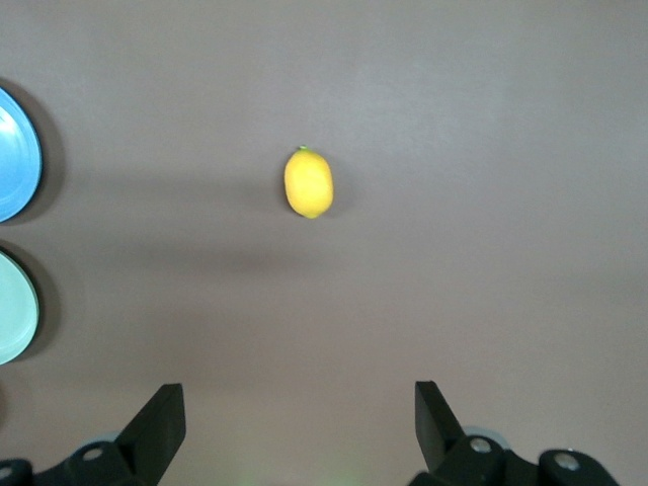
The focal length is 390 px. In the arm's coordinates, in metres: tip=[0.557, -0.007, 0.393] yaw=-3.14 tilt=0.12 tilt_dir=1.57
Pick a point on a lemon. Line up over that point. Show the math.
Lemon: pixel (307, 174)
Where the gripper would land: (316, 221)
Error right in the image ≈ -0.009 m
Error up in the image ≈ 0.068 m
Image right, in the arm's axes = (cos(yaw), sin(yaw)) = (cos(-3.14), sin(-3.14)) = (-1.000, -0.002)
Image up, in the arm's axes = (-sin(yaw), cos(yaw)) = (0.002, -1.000)
Move = error right × image right + error up × image up = -0.009 × (-1.000, -0.002) + 0.068 × (0.002, -1.000) = (0.009, -0.068) m
Target = tip + move = (0.557, -0.007) + (0.009, -0.068) = (0.566, -0.075) m
Length of the move = √(0.009² + (-0.068)²) = 0.069 m
Lined up already (within 0.02 m)? 0.069 ≥ 0.02, so no
